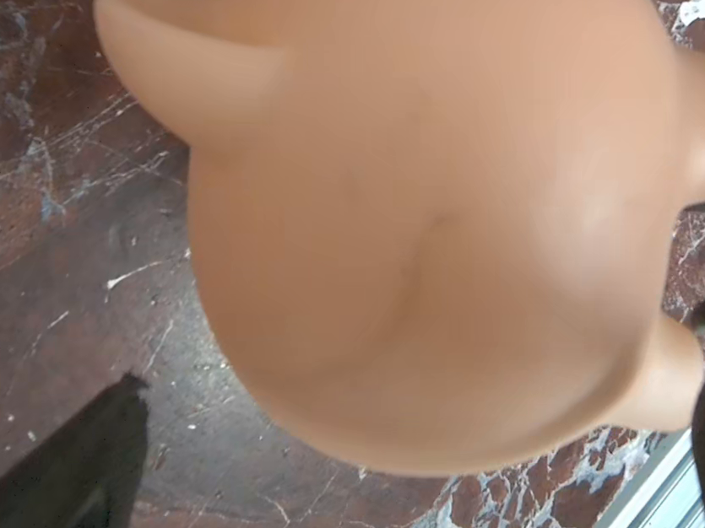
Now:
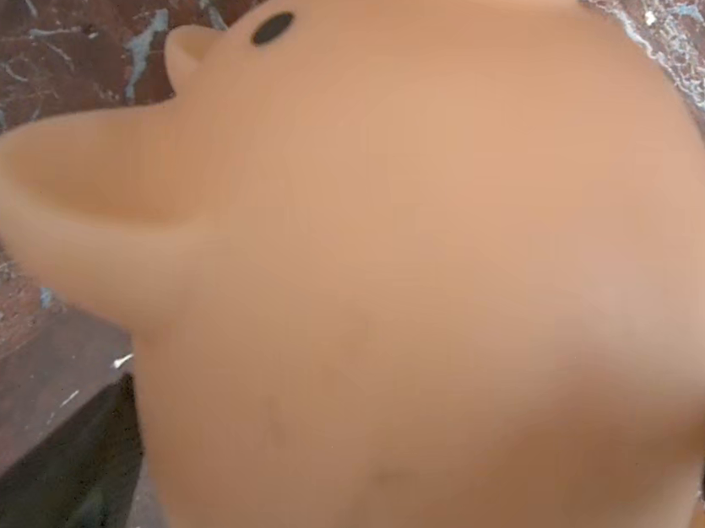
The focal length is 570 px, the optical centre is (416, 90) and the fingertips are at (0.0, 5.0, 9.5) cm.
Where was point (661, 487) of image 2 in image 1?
[641, 264]
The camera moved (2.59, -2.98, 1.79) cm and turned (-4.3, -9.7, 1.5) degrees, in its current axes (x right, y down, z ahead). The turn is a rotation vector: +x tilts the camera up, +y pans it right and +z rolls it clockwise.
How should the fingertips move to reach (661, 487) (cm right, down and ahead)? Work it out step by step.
Match in image 1: (641, 264)
Lens distortion: small
With the camera's turn undone = (641, 264) rotated by (4.3, 9.7, -1.5) degrees = (760, 223)
Disparity in y = 223 - 487 = -264 px
Pixels from centre = 223 - 90 = 133 px
Depth = (focal length * move down - pixels from centre * move ahead) / disparity = (570 * (-2.98) - 133 * 1.79) / (-264) = (-1698.6 - 238.07) / (-264) = -1936.67 / (-264) = 7.3 cm
Right of the camera: about 3.2 cm
Down from the camera: about 4.8 cm
From the fingertips = (right, down, depth) - fingertips = (3.2, 4.8, 7.3) - (0.0, 5.0, 9.5) = (3.2, -0.2, -2.2) cm
Would the fingertips close on that exact spot? maybe
